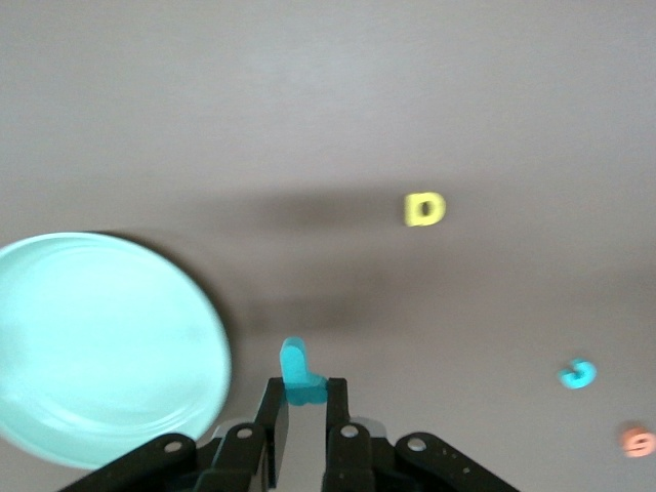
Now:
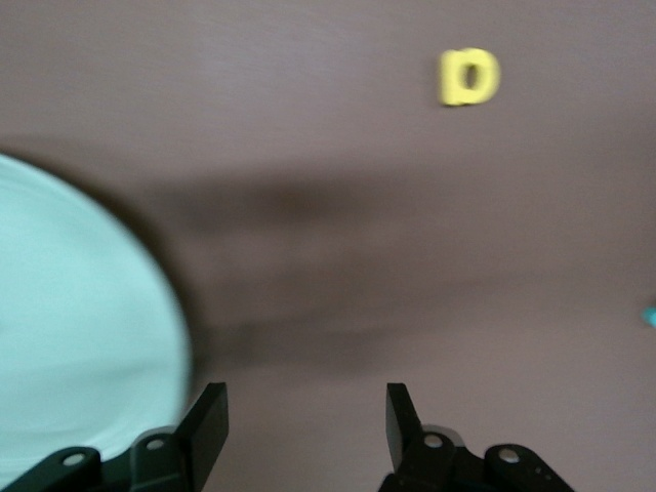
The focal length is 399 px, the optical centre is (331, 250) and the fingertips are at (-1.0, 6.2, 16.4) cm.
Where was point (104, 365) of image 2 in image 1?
[172, 365]
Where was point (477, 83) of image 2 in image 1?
[429, 213]
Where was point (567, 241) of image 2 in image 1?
[496, 315]
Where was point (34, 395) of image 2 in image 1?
[128, 383]
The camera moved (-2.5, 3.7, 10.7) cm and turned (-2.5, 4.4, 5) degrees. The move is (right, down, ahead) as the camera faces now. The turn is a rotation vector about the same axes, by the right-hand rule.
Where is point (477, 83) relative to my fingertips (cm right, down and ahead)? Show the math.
Same point in image 1: (429, 213)
Lens distortion: small
Without the rotation = (429, 213) rotated by (2.5, -4.4, -5) degrees = (393, 189)
Parallax in y = 189 - 83 = 106 px
Pixels from centre = 189 - 250 = -61 px
Depth = (focal length · move down - pixels from centre · move ahead) / parallax = (399 · 3.7 - (-61) · 10.7) / 106 = (1476.3 - (-652.7)) / 106 = 2129 / 106 = 20.1 cm
Right of the camera ≈ 7.5 cm
Down from the camera ≈ -8.5 cm
Offset = (right, down, depth) - fingertips = (7.5, -8.5, 20.1) - (-1.0, 6.2, 16.4) = (8.5, -14.7, 3.7) cm
Between the fingers? no
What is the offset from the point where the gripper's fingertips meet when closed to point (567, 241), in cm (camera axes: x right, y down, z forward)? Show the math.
Same point in image 1: (496, 315)
Lens distortion: small
Without the rotation = (496, 315) rotated by (2.5, -4.4, -5) degrees = (464, 283)
Parallax in x = 464 - 567 = -103 px
Pixels from centre = 464 - 331 = 133 px
Depth = (focal length · move right - pixels from centre · move ahead) / parallax = (399 · (-2.5) - 133 · 10.7) / (-103) = (-997.5 - 1423.1) / (-103) = -2420.6 / (-103) = 23.5 cm
Right of the camera ≈ 14.1 cm
Down from the camera ≈ -0.5 cm
Offset = (right, down, depth) - fingertips = (14.1, -0.5, 23.5) - (-1.0, 6.2, 16.4) = (15.1, -6.7, 7.1) cm
Between the fingers? no
